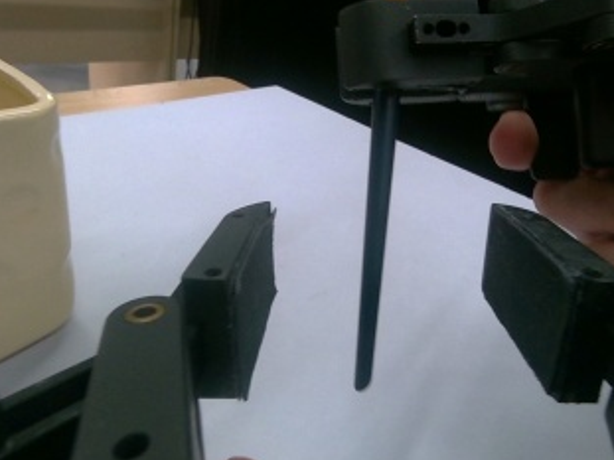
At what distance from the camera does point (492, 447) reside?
205 millimetres

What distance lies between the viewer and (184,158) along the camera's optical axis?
384 millimetres

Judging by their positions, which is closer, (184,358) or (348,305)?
(184,358)

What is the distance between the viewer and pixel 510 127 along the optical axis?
0.16 metres

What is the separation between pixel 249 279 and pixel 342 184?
0.33 meters

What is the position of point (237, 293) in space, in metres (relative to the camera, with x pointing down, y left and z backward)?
(0.011, 0.012, -0.076)

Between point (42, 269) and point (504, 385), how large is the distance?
0.791ft

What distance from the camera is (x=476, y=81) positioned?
0.404ft

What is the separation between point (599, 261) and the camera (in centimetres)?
7.4

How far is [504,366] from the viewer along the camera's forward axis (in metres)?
0.25

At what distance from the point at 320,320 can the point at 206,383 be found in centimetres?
17.9

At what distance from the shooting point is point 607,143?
0.380 feet

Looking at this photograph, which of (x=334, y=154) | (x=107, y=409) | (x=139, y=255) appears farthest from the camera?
(x=334, y=154)

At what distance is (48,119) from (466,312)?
0.845 feet

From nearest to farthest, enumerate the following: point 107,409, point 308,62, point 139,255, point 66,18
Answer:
point 107,409 → point 139,255 → point 308,62 → point 66,18

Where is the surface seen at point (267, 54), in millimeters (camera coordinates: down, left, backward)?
(-550, 121, -1350)

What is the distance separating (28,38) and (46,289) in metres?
1.60

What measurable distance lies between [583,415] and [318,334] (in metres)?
0.16

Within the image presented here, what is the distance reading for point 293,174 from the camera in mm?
402

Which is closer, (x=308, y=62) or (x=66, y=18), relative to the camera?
(x=308, y=62)

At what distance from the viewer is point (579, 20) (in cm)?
9.9

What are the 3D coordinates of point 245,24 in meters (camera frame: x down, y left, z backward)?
(-0.647, 0.190, -1.362)

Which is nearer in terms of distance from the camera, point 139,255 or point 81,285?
point 81,285
